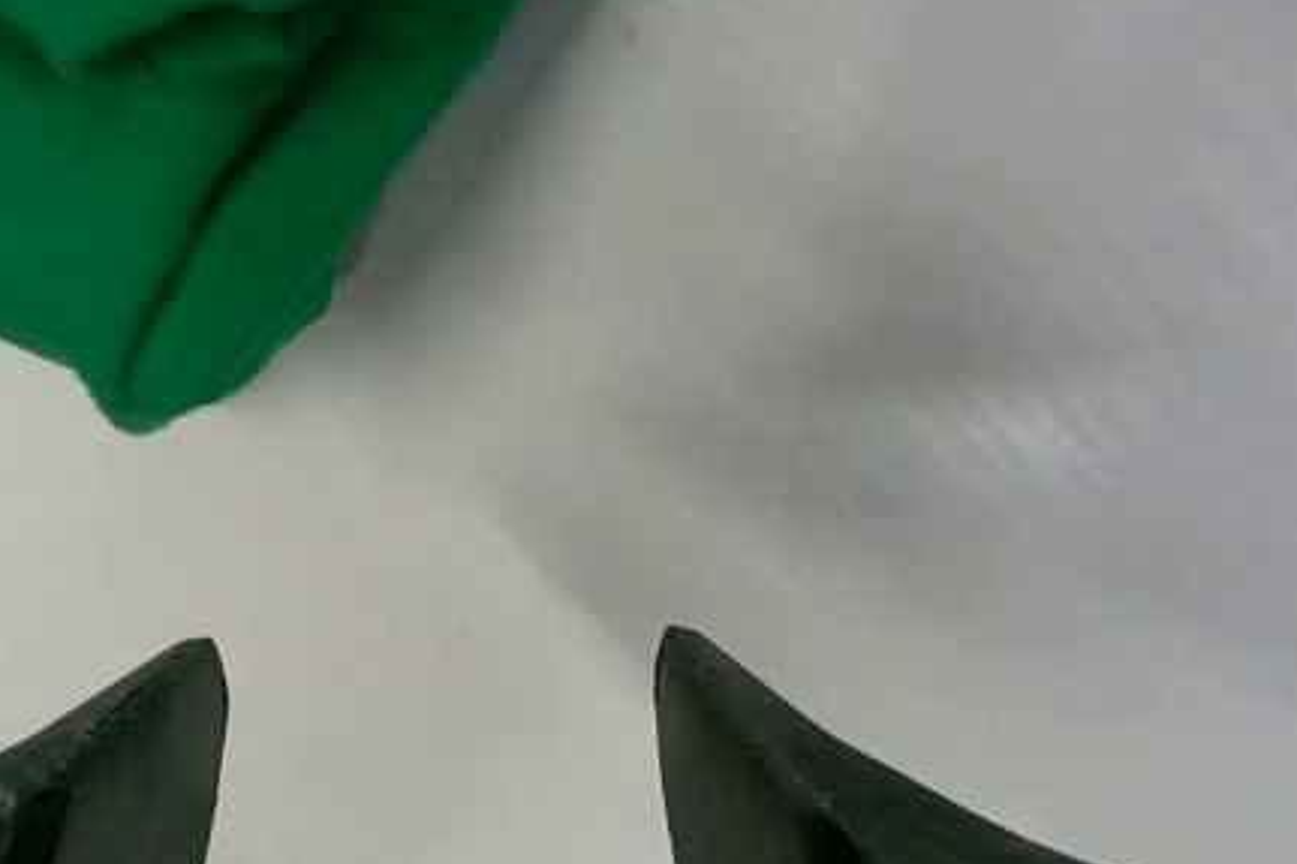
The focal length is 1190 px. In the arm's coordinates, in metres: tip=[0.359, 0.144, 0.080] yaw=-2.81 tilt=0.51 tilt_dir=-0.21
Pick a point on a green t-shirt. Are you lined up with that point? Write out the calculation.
Green t-shirt: at (118, 43)
Spot straight below the gripper: (598, 438)
Offset right in the image ~ -0.039 m
Offset up in the image ~ 0.069 m
Image right, in the arm's axes = (cos(yaw), sin(yaw)) = (cos(-2.81), sin(-2.81)) = (-0.946, -0.326)
Image up, in the arm's axes = (-sin(yaw), cos(yaw)) = (0.326, -0.946)
Move = offset right * image right + offset up * image up = -0.039 * (-0.946, -0.326) + 0.069 * (0.326, -0.946) = (0.059, -0.053) m
Target = tip + move = (0.359, 0.144) + (0.059, -0.053) = (0.418, 0.091) m
Length of the move = sqrt(0.059**2 + (-0.053)**2) = 0.079 m
Lined up (within 0.02 m)? 0.079 >= 0.02, so no
